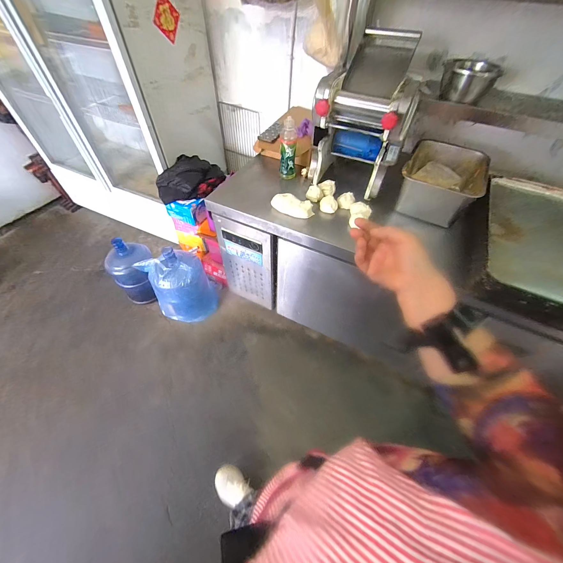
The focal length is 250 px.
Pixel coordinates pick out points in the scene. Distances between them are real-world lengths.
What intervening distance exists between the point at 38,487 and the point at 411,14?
2489 mm

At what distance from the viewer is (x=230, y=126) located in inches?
63.30

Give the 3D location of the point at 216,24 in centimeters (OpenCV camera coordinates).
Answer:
(-32.1, -127.3, 126.1)

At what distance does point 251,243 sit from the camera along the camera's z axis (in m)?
1.076

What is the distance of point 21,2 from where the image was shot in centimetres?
150.0

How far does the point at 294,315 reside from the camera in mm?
1364

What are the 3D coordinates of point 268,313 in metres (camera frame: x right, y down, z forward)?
(-0.083, 0.208, 1.629)

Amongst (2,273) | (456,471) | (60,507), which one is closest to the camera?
(456,471)

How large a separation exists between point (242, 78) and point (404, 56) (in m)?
0.933

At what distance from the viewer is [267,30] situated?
1.193 m

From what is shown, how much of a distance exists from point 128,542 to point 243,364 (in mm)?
796

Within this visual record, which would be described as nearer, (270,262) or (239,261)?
(270,262)

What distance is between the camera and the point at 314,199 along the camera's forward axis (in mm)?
989

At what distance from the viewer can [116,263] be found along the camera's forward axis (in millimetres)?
1380

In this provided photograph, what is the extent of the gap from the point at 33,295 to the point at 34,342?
15.30 inches

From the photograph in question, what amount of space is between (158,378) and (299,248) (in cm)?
101.3

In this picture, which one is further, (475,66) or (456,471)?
(475,66)

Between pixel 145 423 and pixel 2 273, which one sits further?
pixel 2 273

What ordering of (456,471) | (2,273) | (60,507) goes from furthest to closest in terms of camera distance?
1. (2,273)
2. (60,507)
3. (456,471)

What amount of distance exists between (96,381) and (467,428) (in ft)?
5.206

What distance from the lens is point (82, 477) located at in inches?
43.49

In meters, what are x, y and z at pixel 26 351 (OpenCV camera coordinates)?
(-1.434, 0.397, 1.434)

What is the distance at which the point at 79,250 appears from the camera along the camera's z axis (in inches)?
75.00
